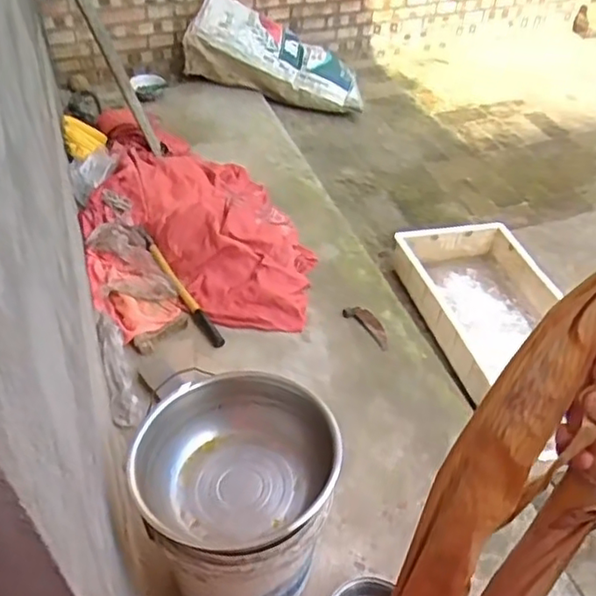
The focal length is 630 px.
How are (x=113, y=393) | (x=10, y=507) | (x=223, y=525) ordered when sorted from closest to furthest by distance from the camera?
(x=10, y=507)
(x=223, y=525)
(x=113, y=393)

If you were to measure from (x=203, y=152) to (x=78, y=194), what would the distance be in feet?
2.060

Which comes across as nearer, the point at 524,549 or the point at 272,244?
the point at 524,549

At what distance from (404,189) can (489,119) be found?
2.064ft

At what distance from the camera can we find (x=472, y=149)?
2466 mm

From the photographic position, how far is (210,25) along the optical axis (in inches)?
92.55

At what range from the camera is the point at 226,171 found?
6.866 feet

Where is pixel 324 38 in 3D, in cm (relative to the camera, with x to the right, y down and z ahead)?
(11.6, -112.4, 271.1)

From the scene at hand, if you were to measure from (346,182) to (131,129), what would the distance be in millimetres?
796

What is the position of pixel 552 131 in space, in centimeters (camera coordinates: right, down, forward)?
(102.9, -67.1, 253.3)

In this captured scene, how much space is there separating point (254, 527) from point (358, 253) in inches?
42.17

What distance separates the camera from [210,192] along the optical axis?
1.997 meters

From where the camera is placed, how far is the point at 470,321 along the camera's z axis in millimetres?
1753

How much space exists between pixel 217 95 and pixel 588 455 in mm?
2358

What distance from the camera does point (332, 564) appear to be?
125.7 cm

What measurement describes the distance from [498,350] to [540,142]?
1.133 m

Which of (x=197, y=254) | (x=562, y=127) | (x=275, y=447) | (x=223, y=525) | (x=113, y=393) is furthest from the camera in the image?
(x=562, y=127)

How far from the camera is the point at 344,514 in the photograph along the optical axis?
1.331m

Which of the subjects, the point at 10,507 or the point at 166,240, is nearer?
the point at 10,507

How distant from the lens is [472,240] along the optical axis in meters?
1.932

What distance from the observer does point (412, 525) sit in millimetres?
1303

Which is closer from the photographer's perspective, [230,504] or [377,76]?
[230,504]

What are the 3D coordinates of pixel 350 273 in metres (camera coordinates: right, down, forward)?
(0.152, -0.073, 1.821)
